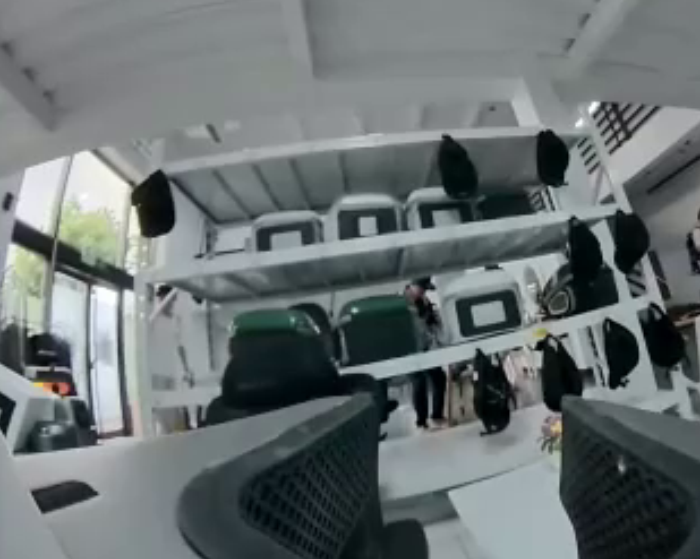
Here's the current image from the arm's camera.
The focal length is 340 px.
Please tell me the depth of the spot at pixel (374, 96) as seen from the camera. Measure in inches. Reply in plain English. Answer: The range from the camera to the spot at pixel (374, 96) is 77.6 in.
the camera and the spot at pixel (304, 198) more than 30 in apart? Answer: Yes.
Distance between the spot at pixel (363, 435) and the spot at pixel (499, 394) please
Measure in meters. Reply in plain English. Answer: The straight-line distance between the spot at pixel (363, 435) and the spot at pixel (499, 394) is 1.046 m.
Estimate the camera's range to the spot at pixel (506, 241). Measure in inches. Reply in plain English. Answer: The spot at pixel (506, 241) is at a depth of 55.1 in.
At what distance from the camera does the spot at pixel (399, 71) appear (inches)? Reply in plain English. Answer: From the viewpoint of this photo, the spot at pixel (399, 71) is 77.6 in away.
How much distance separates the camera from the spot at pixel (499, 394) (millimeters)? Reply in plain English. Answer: The spot at pixel (499, 394) lies at roughly 986 mm from the camera.
